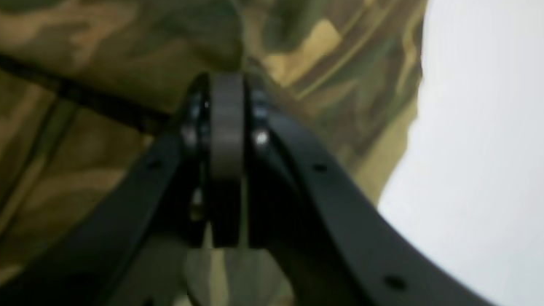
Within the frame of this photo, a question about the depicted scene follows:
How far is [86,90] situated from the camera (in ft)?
0.530

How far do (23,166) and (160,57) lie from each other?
0.073m

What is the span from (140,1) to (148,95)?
3.9 cm

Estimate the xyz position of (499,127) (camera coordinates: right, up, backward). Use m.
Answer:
(0.111, 0.013, -0.207)

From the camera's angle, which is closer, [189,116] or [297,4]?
[189,116]

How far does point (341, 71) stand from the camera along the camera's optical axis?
0.177m

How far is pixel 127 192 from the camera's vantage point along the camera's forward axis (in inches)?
2.93

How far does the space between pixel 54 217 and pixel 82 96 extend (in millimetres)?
52

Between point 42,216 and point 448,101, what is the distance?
19.2cm

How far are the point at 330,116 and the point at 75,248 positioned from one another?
0.435 ft

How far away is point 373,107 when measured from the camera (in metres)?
0.183

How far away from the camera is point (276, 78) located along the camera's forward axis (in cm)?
17.1

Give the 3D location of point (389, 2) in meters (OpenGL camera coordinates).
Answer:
(0.053, 0.069, -0.186)

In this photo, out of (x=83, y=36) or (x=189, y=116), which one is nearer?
(x=189, y=116)

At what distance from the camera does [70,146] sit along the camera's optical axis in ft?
0.531

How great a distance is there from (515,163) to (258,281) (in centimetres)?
14.0

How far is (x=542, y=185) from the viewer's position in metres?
0.213

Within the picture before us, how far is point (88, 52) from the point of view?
6.19 inches

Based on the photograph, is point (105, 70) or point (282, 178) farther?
point (105, 70)

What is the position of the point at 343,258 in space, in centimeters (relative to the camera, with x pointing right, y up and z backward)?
(1.1, -1.6, -6.3)

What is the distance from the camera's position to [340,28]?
17.7cm
